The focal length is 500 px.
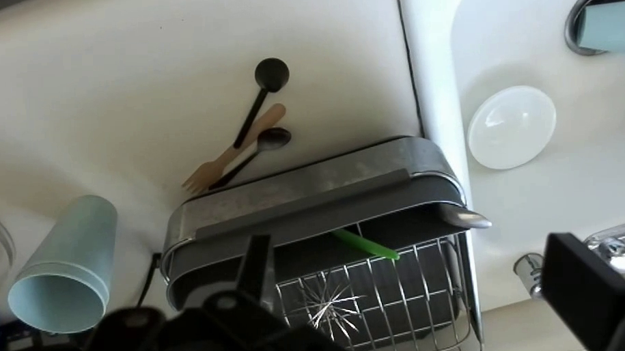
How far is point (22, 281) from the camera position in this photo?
1.588ft

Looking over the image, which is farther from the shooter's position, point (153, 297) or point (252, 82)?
point (153, 297)

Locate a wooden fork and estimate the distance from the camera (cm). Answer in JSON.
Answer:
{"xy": [236, 149], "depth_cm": 57.2}

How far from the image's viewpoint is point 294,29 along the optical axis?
497mm

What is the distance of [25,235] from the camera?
0.61m

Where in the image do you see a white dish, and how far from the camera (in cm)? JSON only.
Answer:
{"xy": [513, 125], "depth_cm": 77.6}

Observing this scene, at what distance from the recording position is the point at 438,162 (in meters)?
0.49

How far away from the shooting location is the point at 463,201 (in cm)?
48.9

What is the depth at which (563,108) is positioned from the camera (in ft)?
2.64

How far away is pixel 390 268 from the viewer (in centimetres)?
64.8

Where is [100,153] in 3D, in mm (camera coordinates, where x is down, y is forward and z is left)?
(-24, 557, 234)

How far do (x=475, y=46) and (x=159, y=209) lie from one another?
0.49 meters

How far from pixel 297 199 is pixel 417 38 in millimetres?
202

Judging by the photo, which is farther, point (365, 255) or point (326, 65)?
point (326, 65)

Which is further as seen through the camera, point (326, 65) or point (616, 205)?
point (616, 205)

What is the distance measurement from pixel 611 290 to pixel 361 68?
0.43 meters

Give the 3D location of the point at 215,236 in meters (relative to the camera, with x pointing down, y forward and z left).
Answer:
(0.059, 0.480, 0.093)

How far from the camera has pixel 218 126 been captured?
55.2 cm

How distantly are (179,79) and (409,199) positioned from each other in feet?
0.86
